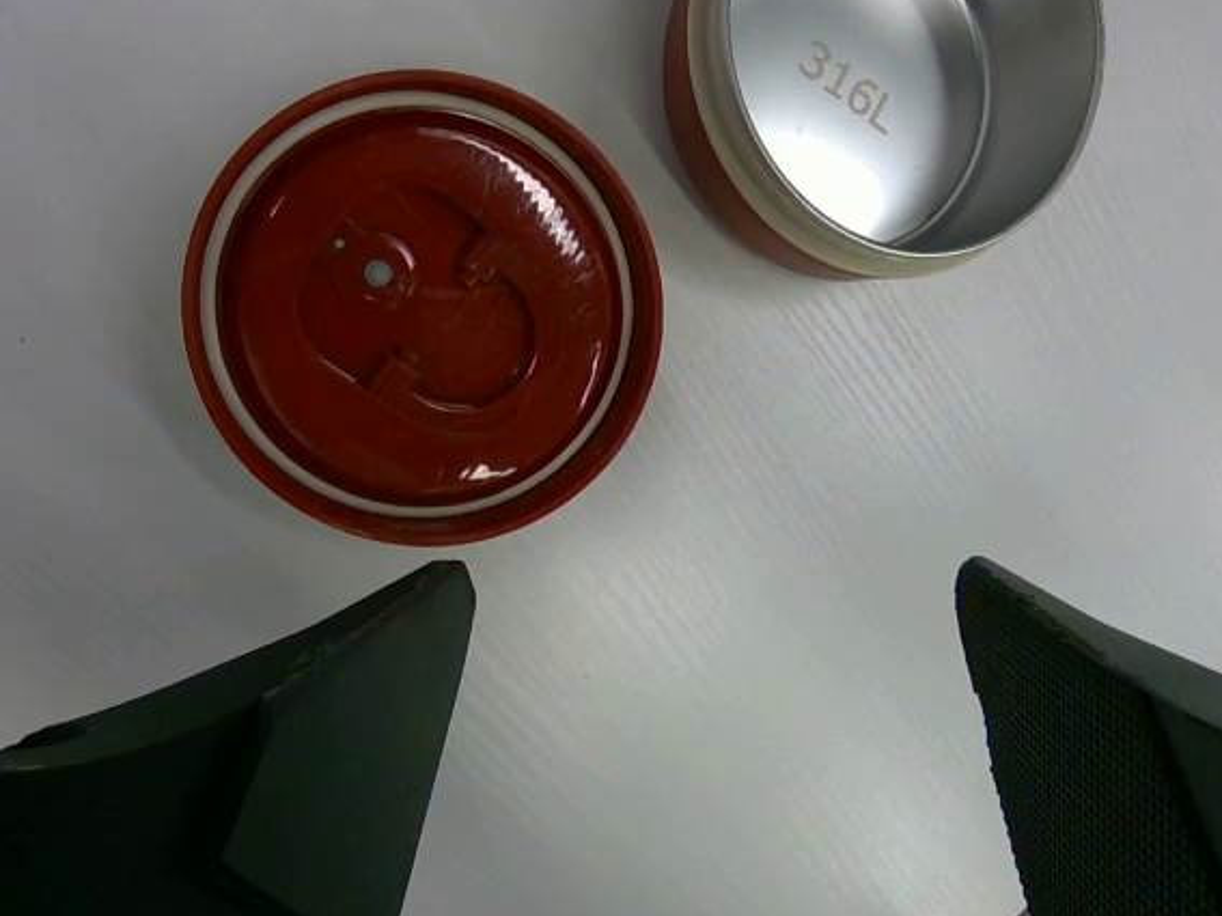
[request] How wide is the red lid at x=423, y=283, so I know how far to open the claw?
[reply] 0.114 m
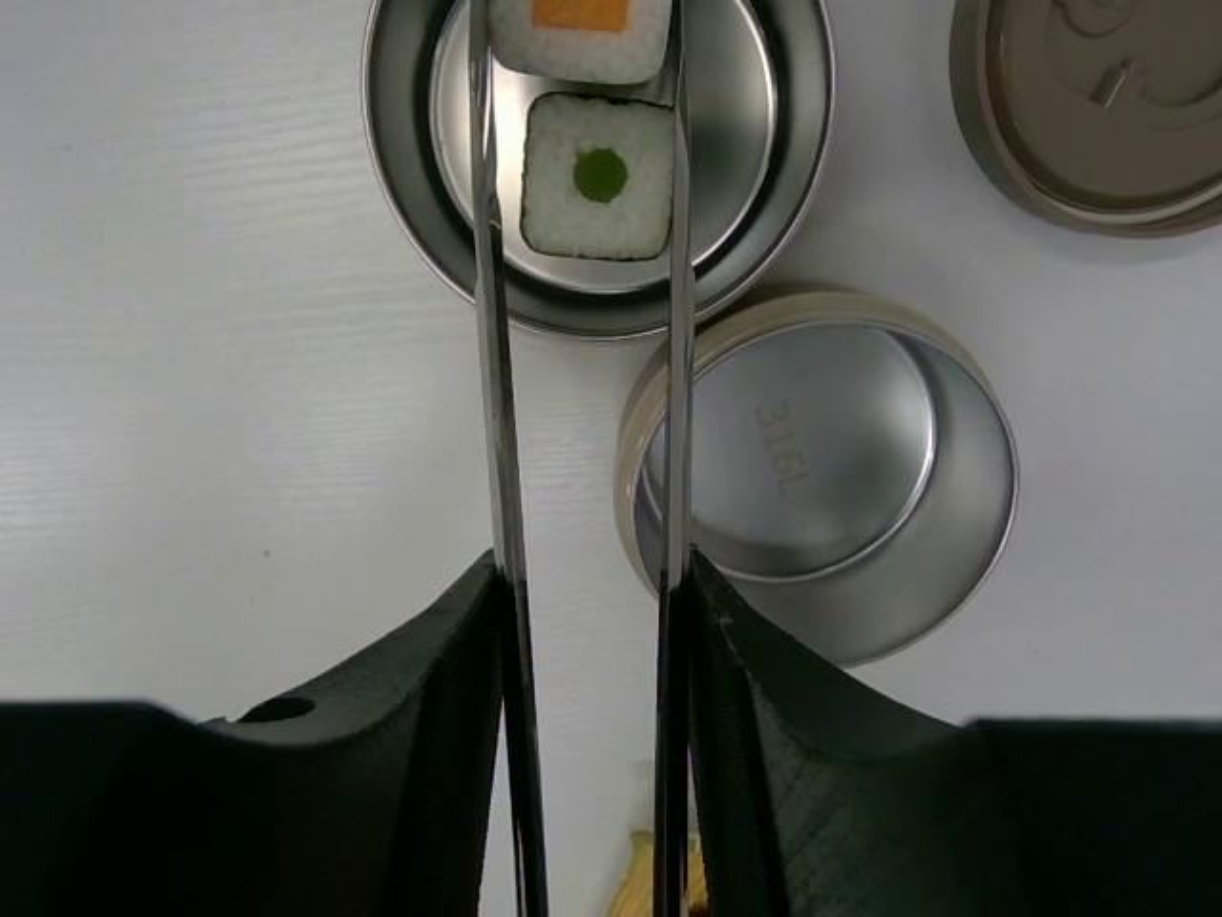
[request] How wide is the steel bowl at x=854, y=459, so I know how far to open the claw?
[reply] 0.098 m
